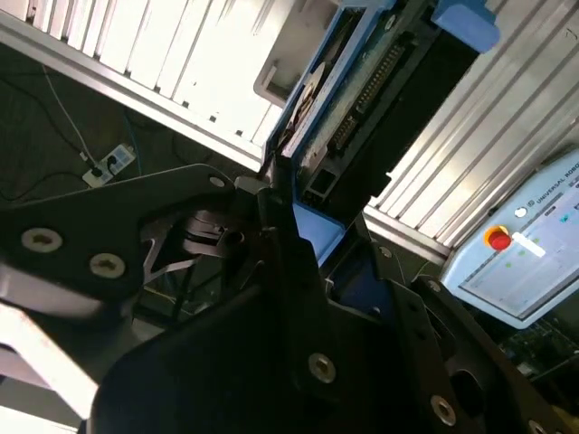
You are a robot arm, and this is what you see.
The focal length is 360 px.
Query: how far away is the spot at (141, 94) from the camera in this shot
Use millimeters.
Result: 471 millimeters.
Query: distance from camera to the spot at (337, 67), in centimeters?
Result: 14.7 centimeters.
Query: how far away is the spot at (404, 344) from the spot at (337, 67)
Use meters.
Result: 0.112 meters.
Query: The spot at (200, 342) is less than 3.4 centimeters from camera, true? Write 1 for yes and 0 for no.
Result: 0
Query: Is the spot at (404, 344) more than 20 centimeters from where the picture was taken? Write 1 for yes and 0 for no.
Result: 0
